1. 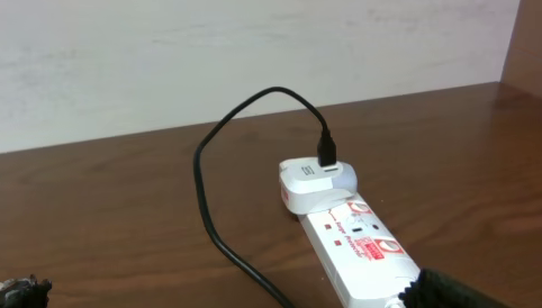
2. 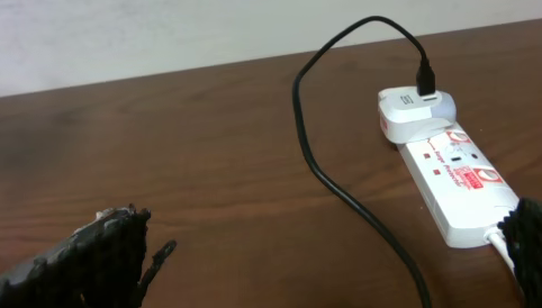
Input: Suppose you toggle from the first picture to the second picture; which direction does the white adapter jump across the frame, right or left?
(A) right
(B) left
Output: A
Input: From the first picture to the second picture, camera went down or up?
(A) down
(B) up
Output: A
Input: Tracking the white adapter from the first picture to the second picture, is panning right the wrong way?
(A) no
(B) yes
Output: A
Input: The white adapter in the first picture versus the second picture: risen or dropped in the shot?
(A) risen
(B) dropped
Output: B
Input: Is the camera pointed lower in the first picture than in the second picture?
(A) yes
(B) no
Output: B
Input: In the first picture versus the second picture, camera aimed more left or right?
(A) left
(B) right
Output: B
